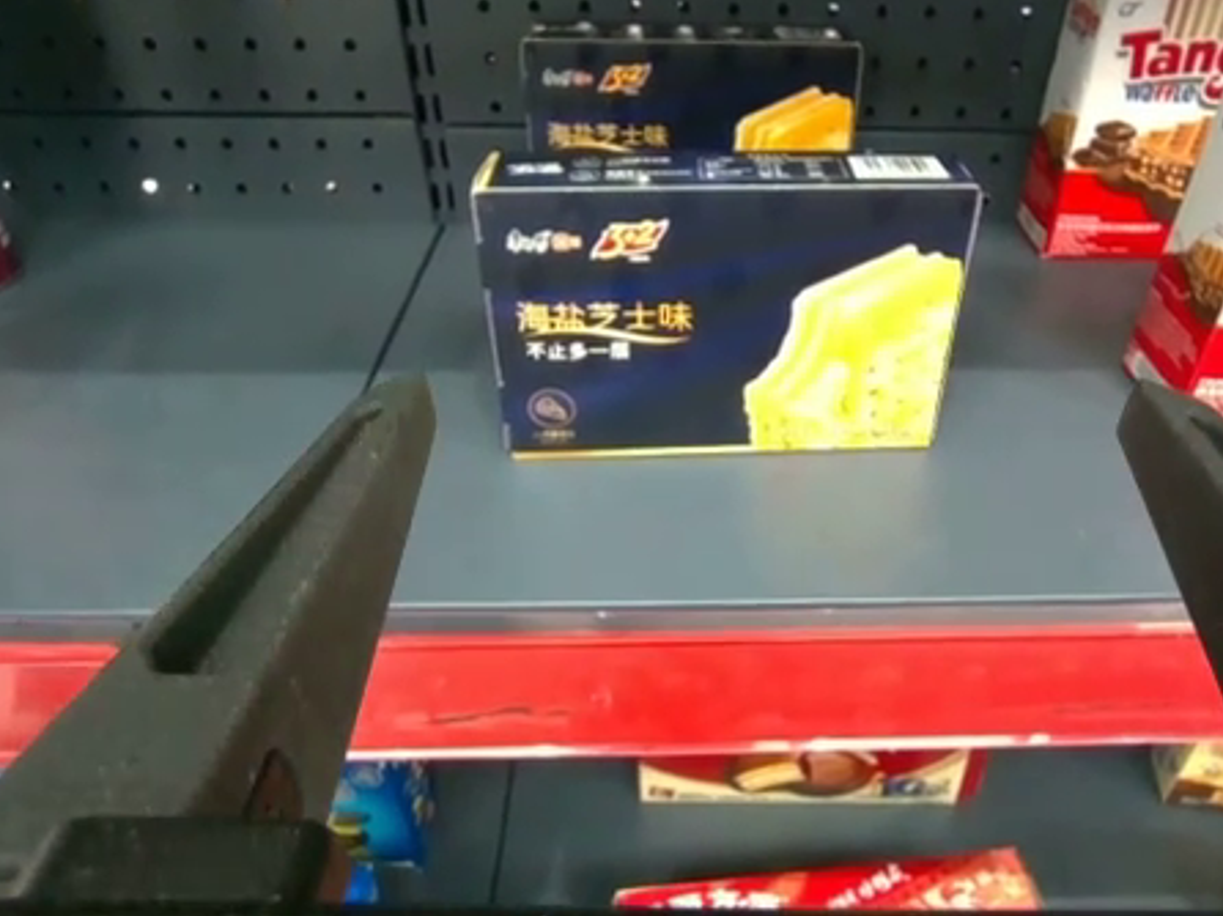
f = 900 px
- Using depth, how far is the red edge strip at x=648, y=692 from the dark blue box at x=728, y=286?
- approx 0.128 m
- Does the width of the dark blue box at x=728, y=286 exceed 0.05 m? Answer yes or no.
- yes
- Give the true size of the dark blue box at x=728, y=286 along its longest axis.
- I'd put the dark blue box at x=728, y=286 at 0.154 m.
